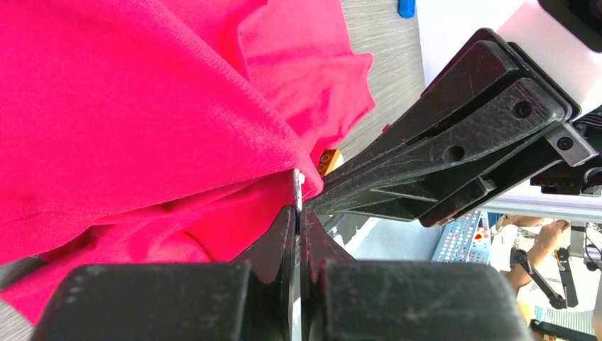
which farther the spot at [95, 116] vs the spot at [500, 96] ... spot at [95, 116]
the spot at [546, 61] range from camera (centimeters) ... 14.2
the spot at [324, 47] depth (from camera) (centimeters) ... 43.8
